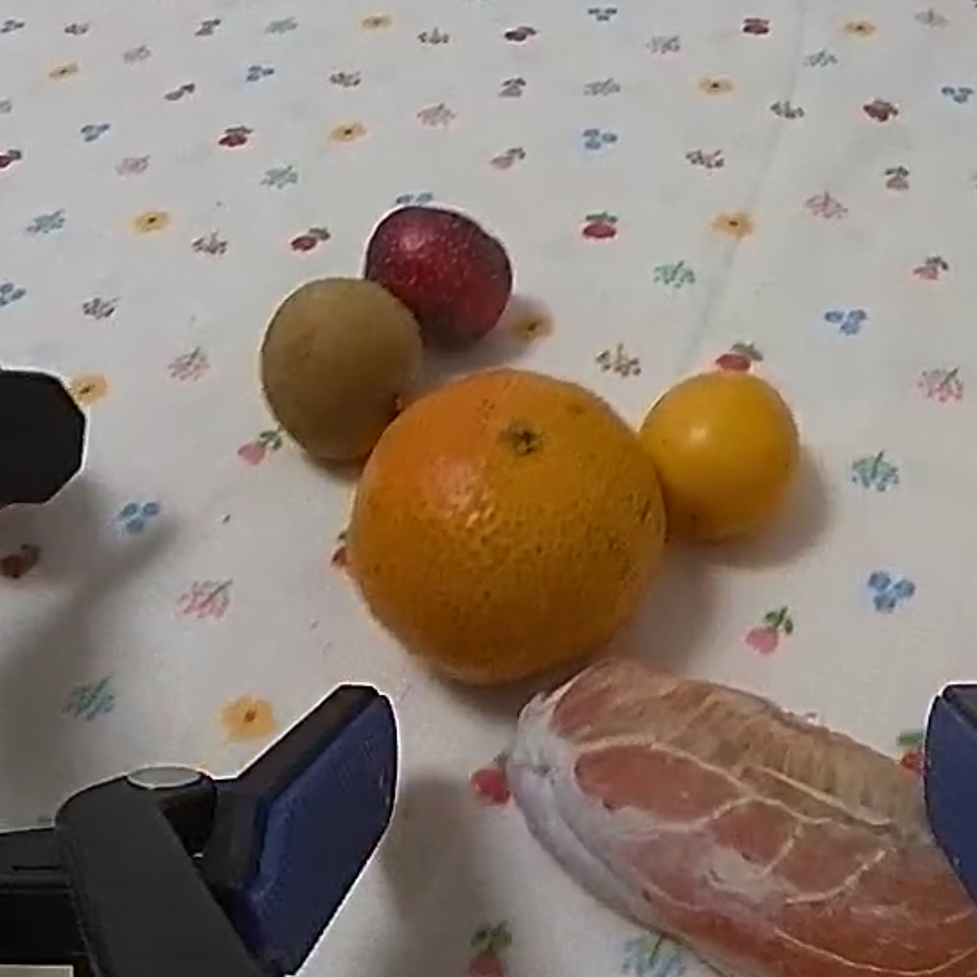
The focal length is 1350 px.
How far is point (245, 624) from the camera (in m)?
0.190
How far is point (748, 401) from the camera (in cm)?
19.5
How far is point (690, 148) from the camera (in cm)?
27.6
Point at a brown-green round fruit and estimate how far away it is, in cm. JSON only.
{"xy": [338, 349], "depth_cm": 20.1}
